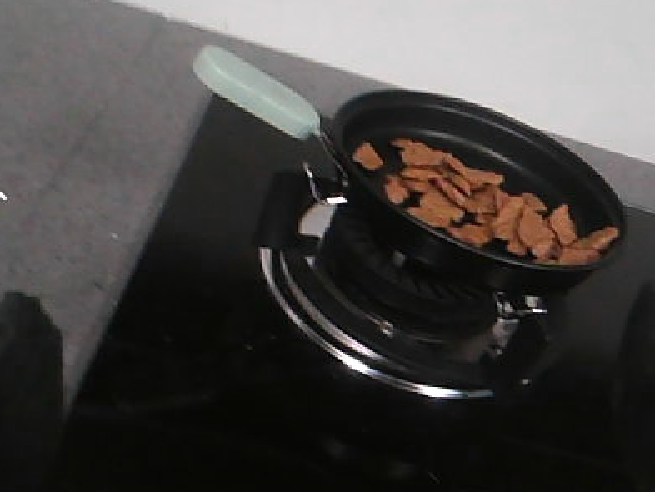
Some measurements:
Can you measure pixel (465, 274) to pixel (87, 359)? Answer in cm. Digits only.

17.1

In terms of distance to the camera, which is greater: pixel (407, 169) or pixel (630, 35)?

pixel (630, 35)

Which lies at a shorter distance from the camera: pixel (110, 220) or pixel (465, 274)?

pixel (465, 274)

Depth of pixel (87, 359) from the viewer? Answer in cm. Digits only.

37.0

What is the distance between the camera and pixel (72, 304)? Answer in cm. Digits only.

39.5

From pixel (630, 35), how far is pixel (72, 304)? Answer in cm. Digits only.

49.4

